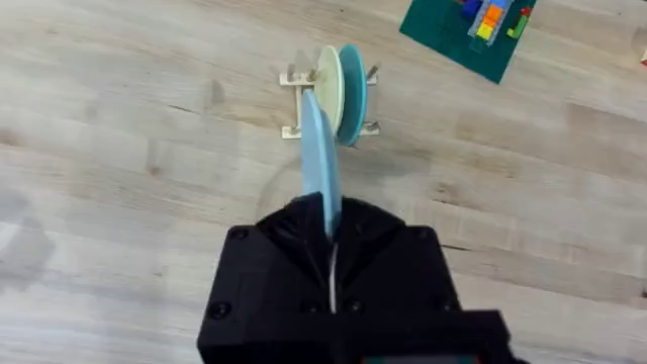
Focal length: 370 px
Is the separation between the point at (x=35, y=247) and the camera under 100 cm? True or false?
True.
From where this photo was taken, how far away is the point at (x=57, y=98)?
45.1 cm.
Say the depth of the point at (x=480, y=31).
44.9 cm.
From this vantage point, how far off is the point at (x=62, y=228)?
45.1 cm.
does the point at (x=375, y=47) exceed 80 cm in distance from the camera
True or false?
False.
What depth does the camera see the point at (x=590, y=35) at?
54.4 cm.
